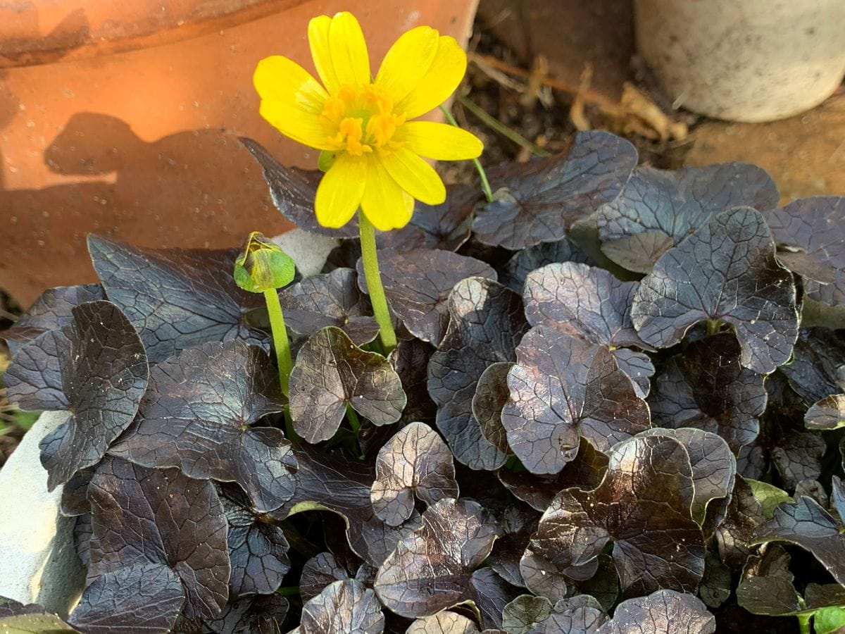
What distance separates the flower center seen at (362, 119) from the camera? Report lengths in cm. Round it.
It's 19 cm away.
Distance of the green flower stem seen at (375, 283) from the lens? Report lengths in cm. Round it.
Maybe 21 cm.
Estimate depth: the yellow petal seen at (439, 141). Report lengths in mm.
The depth is 192 mm.
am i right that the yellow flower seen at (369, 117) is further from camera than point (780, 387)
No
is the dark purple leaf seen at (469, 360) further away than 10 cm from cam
Yes
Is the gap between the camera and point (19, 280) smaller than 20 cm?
No
